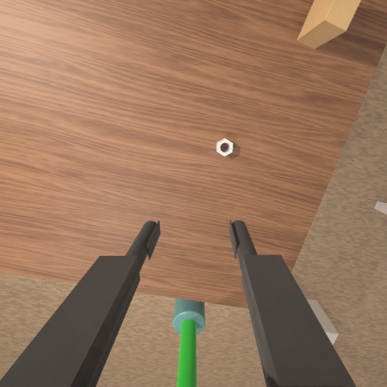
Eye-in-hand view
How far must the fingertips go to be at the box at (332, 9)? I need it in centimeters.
37.6
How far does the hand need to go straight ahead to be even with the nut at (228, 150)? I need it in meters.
0.283
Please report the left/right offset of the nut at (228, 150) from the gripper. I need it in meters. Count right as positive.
0.057
